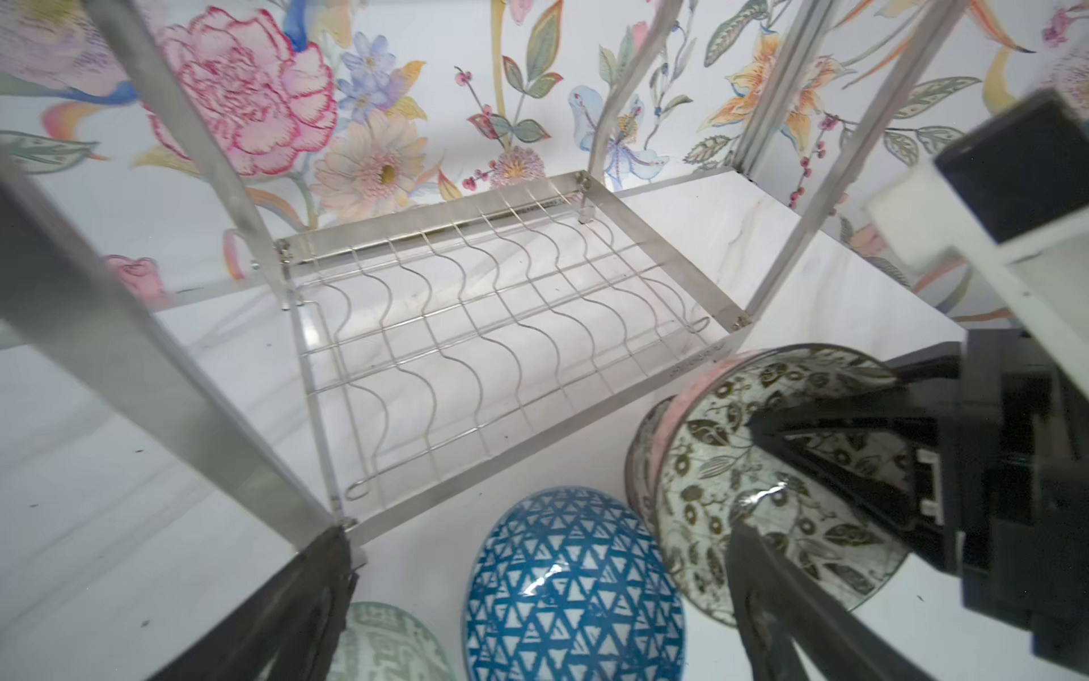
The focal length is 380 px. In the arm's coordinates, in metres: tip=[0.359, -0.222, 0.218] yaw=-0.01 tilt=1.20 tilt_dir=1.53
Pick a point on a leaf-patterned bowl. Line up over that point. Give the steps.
Leaf-patterned bowl: pixel (724, 480)
Where the gripper would land: (516, 628)
Offset right in the image: about 0.115 m
Offset up in the image: about 0.060 m
Image right, in the arm's axes = (cos(yaw), sin(yaw)) = (cos(-0.01), sin(-0.01)) = (1.000, -0.010)
Image up, in the arm's axes = (-sin(yaw), cos(yaw)) = (0.010, 1.000)
Move = offset right * image right + offset up * image up = 0.115 * (1.000, -0.010) + 0.060 * (0.010, 1.000) = (0.116, 0.059) m
New position = tip + move = (0.359, -0.222) + (0.116, 0.059) = (0.475, -0.163) m
Length of the move = sqrt(0.116^2 + 0.059^2) = 0.130 m
Lined up already (within 0.02 m)? 0.130 >= 0.02, so no
